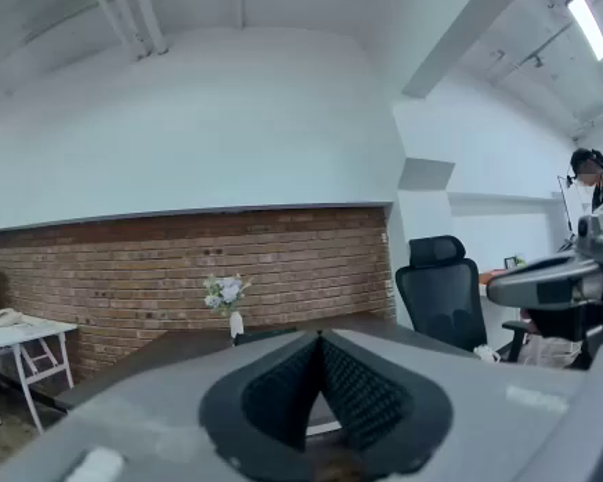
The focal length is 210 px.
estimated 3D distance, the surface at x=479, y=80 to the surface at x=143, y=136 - 334cm.
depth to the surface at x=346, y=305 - 119cm.
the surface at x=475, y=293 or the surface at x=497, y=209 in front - The surface at x=475, y=293.
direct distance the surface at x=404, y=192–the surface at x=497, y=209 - 112cm.
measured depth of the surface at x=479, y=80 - 155cm.
